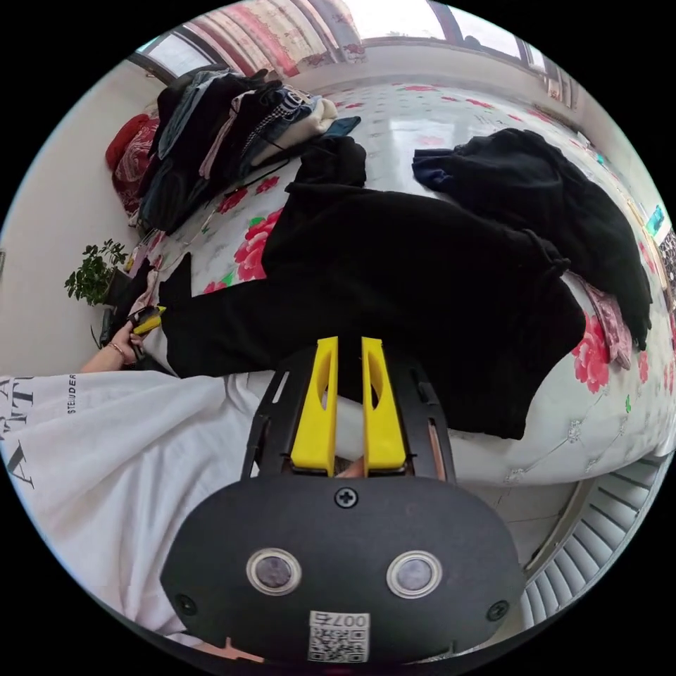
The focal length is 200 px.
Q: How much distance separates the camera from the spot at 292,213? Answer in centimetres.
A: approximately 36.2 cm
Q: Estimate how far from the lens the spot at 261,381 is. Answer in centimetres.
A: approximately 32.1 cm
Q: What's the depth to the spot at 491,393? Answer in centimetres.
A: approximately 19.5 cm
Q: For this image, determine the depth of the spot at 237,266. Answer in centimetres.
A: approximately 41.3 cm
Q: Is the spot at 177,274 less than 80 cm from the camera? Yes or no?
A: yes
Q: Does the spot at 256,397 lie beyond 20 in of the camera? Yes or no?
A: no
